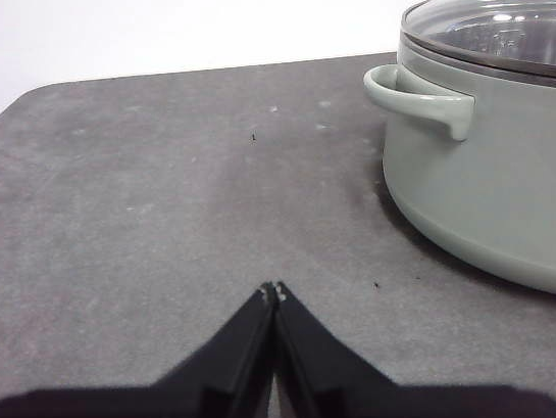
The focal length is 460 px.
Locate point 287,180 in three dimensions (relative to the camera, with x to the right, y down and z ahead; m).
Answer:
(0.009, -0.027, 0.432)

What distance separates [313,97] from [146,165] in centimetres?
25.0

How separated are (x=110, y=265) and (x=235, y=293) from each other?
102 millimetres

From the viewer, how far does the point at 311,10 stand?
28.91 inches

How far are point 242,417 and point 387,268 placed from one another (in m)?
0.250

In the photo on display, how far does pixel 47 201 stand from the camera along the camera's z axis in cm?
42.8

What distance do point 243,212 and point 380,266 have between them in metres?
0.128

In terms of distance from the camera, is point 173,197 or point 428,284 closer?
point 428,284

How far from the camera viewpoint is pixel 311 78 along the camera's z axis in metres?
0.683

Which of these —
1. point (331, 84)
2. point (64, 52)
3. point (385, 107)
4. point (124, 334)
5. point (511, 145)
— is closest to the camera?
point (511, 145)

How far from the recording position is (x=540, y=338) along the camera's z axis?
10.33 inches

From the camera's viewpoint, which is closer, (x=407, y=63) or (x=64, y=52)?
(x=407, y=63)

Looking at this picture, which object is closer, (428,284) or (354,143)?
(428,284)

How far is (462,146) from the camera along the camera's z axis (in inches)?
10.16

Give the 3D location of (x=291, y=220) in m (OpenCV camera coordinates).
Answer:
(0.011, 0.009, 0.377)

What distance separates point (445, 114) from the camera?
0.811 feet

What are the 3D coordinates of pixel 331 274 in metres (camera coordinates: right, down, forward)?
(0.036, 0.045, 0.319)

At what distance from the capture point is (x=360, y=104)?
0.580 metres

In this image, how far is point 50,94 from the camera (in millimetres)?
718

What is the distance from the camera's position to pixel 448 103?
245 millimetres

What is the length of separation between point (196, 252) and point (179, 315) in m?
0.063

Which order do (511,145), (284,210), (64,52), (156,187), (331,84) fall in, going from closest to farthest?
(511,145) → (284,210) → (156,187) → (331,84) → (64,52)

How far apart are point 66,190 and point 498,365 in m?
0.389
